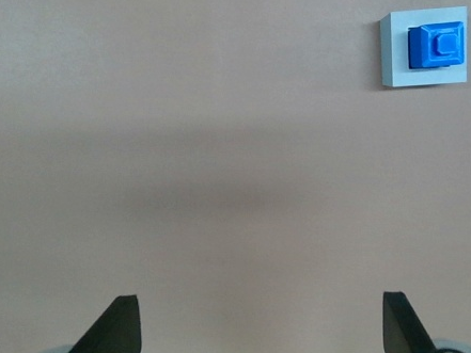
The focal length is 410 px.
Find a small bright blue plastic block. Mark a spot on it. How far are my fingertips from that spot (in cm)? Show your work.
Where the fingertips would meet: at (265, 291), depth ≈ 15.5 cm
Small bright blue plastic block: at (434, 47), depth ≈ 46.6 cm
Forward = object depth - fingertip depth = 46.6 - 15.5 = 31.1 cm
Right of the fingertips ≈ 17.2 cm
Down from the fingertips ≈ -17.0 cm
Total distance = √(forward² + right² + down²) = √(31.1² + 17.2² + (-17.0)²) = 39.4 cm
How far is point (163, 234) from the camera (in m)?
0.64
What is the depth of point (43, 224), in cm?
64.5
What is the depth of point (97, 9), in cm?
58.8
